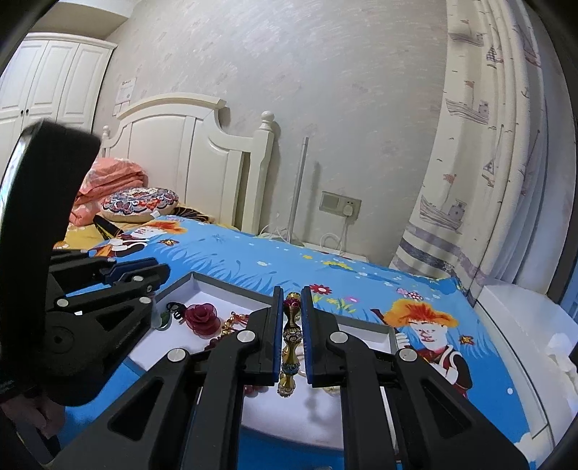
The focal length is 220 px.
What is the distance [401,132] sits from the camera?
79.7 cm

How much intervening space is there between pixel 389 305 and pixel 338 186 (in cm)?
67.6

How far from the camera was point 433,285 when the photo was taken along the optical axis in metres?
0.466

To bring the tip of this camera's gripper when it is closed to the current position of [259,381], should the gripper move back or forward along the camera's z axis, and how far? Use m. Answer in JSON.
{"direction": "back", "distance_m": 0.065}

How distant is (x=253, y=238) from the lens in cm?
54.5

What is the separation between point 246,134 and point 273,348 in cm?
107.3

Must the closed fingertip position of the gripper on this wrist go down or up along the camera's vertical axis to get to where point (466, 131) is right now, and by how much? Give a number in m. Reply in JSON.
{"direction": "up", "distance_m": 0.377}

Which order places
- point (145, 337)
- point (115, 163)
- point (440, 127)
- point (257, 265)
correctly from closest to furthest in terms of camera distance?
point (145, 337) < point (257, 265) < point (440, 127) < point (115, 163)

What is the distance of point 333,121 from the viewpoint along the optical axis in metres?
0.863

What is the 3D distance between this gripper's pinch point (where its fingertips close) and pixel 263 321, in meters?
0.042

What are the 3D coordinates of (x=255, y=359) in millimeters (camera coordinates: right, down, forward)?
(-12, 42, 69)

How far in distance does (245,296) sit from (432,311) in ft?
1.143

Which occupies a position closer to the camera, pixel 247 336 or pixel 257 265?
pixel 247 336

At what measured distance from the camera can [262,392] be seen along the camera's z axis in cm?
17.6

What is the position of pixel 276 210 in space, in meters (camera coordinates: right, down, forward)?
(-0.067, -0.133, 1.040)

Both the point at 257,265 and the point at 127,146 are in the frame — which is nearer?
the point at 257,265

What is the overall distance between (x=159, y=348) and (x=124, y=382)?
6.1 centimetres

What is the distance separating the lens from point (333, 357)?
0.071 meters

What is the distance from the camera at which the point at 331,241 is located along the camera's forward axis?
1010mm

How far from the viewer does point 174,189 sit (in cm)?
112.2

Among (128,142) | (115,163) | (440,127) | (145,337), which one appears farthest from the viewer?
(128,142)

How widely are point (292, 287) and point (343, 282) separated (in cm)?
10.7

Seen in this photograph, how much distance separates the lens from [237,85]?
916 millimetres

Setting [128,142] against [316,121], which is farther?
[128,142]

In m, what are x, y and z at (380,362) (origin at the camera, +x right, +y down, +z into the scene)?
(0.032, 0.044, 0.067)

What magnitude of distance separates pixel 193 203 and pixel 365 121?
0.944 meters

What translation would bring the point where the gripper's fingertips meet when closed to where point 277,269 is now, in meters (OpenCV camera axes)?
(-0.027, 0.021, 0.299)
